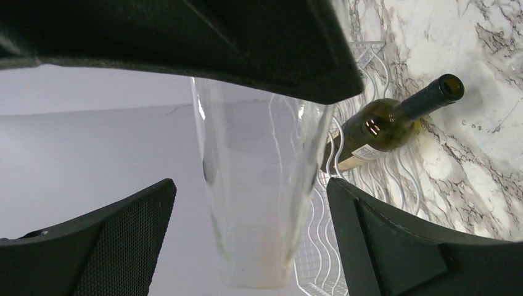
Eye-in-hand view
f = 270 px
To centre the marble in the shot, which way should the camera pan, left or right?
Right.

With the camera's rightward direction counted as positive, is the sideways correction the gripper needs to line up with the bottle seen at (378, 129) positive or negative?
Positive.

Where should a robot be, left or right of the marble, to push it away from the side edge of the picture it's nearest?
Right.

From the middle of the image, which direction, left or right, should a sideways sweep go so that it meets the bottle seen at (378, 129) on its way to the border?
Right.

